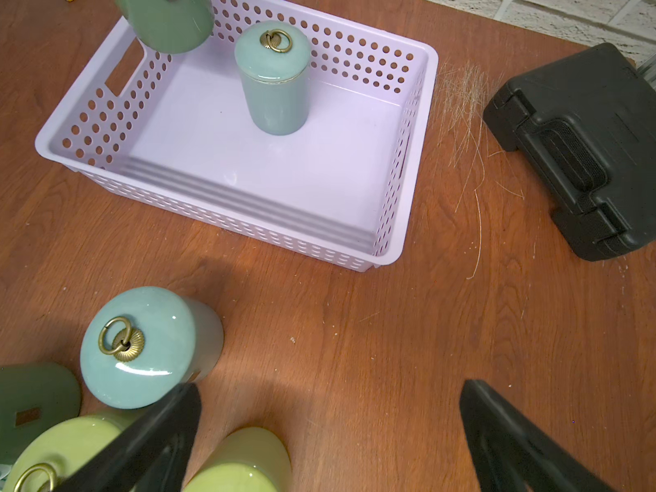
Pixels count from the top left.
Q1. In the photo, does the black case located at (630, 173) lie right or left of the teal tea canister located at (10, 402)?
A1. Right.

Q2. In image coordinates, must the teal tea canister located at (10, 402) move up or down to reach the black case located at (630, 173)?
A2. Up.

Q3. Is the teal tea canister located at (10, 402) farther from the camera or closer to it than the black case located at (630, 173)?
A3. Closer.

